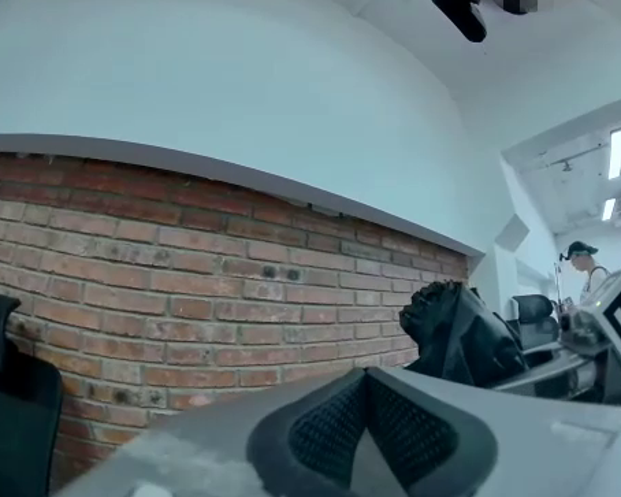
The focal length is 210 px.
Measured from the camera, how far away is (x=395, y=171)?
2.283 ft

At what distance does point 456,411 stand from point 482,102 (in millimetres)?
1999

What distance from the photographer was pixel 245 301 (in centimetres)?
54.0

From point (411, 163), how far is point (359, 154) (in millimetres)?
281

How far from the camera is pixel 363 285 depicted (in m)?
0.688

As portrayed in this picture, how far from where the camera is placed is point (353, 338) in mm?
624

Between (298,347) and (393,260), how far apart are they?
1.581ft

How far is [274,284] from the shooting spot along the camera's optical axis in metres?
0.580

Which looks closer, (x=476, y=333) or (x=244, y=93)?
(x=476, y=333)

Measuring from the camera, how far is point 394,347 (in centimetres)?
67.5

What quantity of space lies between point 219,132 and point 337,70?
60.2cm

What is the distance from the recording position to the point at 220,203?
57.4 cm

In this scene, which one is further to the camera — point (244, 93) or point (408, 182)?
point (408, 182)

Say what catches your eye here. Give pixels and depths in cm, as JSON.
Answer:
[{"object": "umbrella", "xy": [463, 334], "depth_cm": 14.0}]

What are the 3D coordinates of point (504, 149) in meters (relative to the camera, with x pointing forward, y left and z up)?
(0.912, -1.224, 0.686)

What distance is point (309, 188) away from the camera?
552 millimetres

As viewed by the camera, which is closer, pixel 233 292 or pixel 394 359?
pixel 233 292

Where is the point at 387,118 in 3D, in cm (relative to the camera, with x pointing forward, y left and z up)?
(76.3, -30.8, 56.7)
